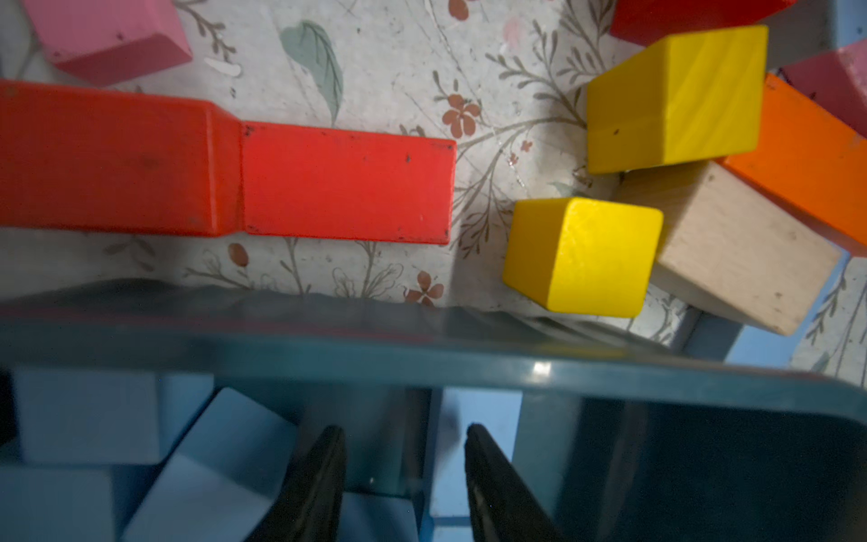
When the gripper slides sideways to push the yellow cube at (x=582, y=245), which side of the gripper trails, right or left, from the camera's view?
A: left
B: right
A
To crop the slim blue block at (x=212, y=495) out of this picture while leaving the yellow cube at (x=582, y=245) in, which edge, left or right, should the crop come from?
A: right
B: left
B
